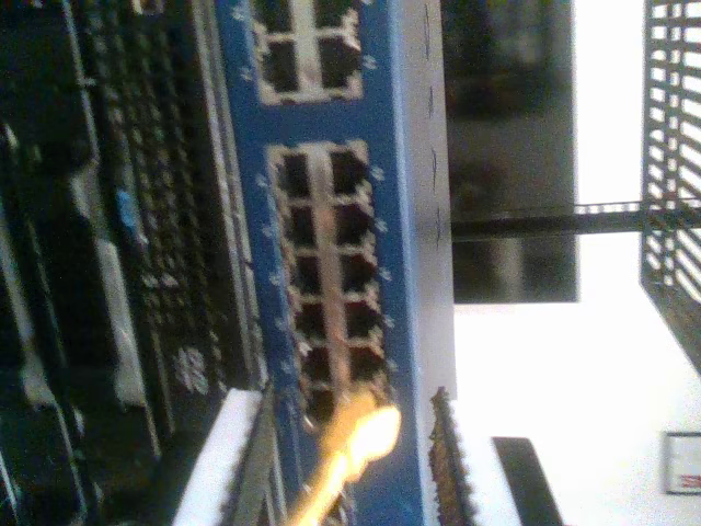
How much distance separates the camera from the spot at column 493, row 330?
The camera is 2.838m from the spot at column 493, row 330.

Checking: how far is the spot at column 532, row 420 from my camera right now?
The camera is 2.872m from the spot at column 532, row 420.

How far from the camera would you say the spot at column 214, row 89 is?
The spot at column 214, row 89 sits about 0.163m away.

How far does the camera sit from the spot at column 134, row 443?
Estimated at 0.194m.

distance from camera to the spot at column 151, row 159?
About 0.166m from the camera.

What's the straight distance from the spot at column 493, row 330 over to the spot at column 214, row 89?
It's about 2.764m.

